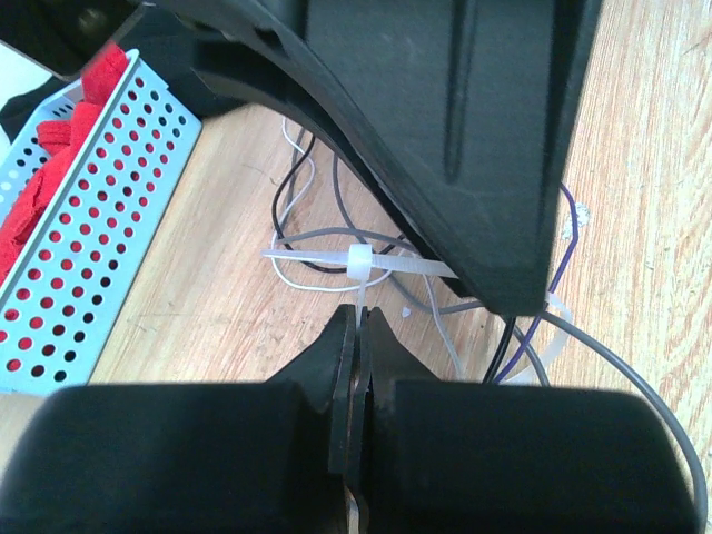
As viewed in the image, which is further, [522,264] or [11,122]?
[11,122]

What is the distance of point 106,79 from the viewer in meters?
0.37

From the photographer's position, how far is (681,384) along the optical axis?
14.2 centimetres

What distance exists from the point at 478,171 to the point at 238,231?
0.851ft

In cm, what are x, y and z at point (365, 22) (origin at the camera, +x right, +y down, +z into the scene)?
(0.1, -3.9, 6.9)

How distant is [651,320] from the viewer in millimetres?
154

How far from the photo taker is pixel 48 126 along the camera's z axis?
450mm

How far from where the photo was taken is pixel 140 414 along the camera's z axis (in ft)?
0.11

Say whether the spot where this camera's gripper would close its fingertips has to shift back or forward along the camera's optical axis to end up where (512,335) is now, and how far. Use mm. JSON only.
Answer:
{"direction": "forward", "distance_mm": 28}

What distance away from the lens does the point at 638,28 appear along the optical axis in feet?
0.70

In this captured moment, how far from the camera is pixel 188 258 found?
335 millimetres

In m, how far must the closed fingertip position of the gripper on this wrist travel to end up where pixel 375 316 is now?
0.02

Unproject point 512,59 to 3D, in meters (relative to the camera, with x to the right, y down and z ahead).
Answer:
(0.025, -0.033, 0.069)

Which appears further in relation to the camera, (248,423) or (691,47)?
(691,47)

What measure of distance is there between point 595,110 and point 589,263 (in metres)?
0.08

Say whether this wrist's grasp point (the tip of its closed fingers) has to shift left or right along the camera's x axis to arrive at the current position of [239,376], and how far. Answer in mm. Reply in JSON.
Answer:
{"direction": "left", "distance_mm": 61}

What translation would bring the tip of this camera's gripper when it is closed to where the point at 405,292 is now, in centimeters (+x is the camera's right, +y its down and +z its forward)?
(3.0, -0.6, 6.5)

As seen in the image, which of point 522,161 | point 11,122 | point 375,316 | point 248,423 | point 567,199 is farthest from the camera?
point 11,122

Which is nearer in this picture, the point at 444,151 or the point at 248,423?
the point at 248,423

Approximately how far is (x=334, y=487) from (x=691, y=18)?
25.4 centimetres

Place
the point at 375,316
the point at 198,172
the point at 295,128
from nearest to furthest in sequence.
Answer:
the point at 375,316
the point at 295,128
the point at 198,172

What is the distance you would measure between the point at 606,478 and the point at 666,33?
9.79 inches

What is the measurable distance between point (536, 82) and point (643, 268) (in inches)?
4.96

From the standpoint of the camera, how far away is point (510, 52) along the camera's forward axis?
0.225ft

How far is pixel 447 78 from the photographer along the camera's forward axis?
7.1 cm

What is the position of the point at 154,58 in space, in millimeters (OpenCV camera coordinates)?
(-204, -212, 435)

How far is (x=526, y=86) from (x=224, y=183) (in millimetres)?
320
